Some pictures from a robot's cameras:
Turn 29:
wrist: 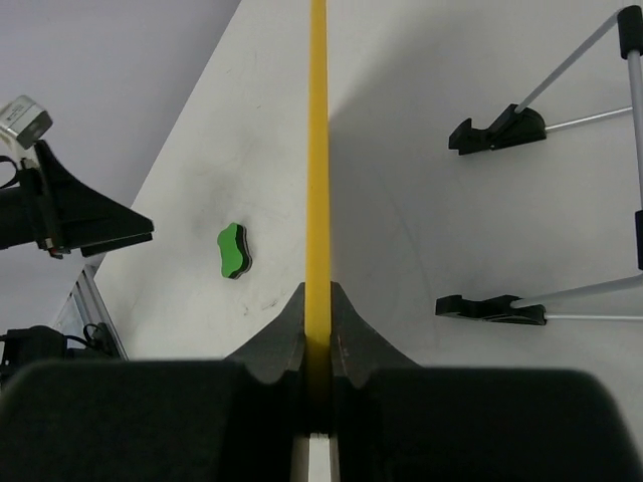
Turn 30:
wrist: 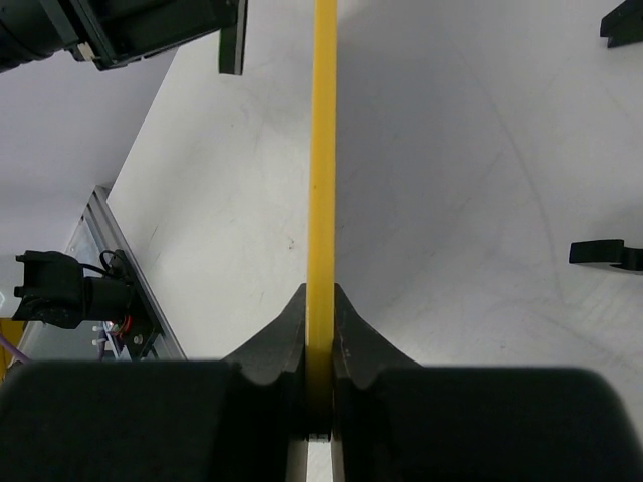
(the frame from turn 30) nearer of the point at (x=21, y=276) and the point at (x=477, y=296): point at (x=477, y=296)
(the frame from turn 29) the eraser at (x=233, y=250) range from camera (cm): 50
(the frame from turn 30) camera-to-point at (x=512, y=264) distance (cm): 27
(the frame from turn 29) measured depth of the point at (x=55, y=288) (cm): 84
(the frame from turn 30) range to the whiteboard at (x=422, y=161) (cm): 33
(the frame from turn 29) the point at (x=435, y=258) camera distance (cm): 34
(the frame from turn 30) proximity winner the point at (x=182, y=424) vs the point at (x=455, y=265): point at (x=182, y=424)
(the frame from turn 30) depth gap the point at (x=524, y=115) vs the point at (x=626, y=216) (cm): 5
